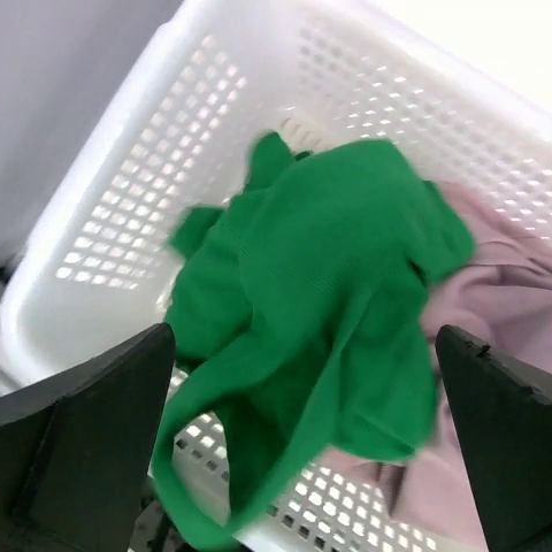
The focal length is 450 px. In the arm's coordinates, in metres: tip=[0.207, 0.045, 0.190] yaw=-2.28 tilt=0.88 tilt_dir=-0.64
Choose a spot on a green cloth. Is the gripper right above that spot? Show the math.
Green cloth: pixel (299, 296)
Going straight down, the gripper lands at: (324, 322)
Gap right in the image ≈ -0.012 m
Gap up in the image ≈ 0.012 m
Image right, in the arm's axes = (cos(yaw), sin(yaw)) = (cos(-2.28), sin(-2.28)) = (-0.651, -0.759)
Image up, in the arm's axes = (-sin(yaw), cos(yaw)) = (0.759, -0.651)
Move = gap right × image right + gap up × image up = -0.012 × (-0.651, -0.759) + 0.012 × (0.759, -0.651) = (0.017, 0.001) m
New position = tip + move = (0.207, 0.045) + (0.017, 0.001) = (0.224, 0.046) m
Length of the move = √(0.017² + 0.001²) = 0.017 m
Lined up (within 0.02 m)? 0.017 < 0.02, so yes
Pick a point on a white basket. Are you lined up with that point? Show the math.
White basket: pixel (326, 71)
Going straight down, the gripper lands at: (324, 322)
Gap right in the image ≈ -0.005 m
Gap up in the image ≈ 0.150 m
Image right, in the arm's axes = (cos(yaw), sin(yaw)) = (cos(-2.28), sin(-2.28)) = (-0.651, -0.759)
Image up, in the arm's axes = (-sin(yaw), cos(yaw)) = (0.759, -0.651)
Move = gap right × image right + gap up × image up = -0.005 × (-0.651, -0.759) + 0.150 × (0.759, -0.651) = (0.117, -0.094) m
New position = tip + move = (0.207, 0.045) + (0.117, -0.094) = (0.324, -0.049) m
Length of the move = √(0.117² + (-0.094)²) = 0.150 m
Lined up (within 0.02 m)? 0.150 ≥ 0.02, so no
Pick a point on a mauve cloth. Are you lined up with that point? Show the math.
Mauve cloth: pixel (516, 298)
Going straight down, the gripper lands at: (324, 322)
Gap right in the image ≈ 0.104 m
Gap up in the image ≈ 0.011 m
Image right, in the arm's axes = (cos(yaw), sin(yaw)) = (cos(-2.28), sin(-2.28)) = (-0.651, -0.759)
Image up, in the arm's axes = (-sin(yaw), cos(yaw)) = (0.759, -0.651)
Move = gap right × image right + gap up × image up = 0.104 × (-0.651, -0.759) + 0.011 × (0.759, -0.651) = (-0.059, -0.086) m
New position = tip + move = (0.207, 0.045) + (-0.059, -0.086) = (0.148, -0.041) m
Length of the move = √((-0.059)² + (-0.086)²) = 0.104 m
Lined up (within 0.02 m)? 0.104 ≥ 0.02, so no
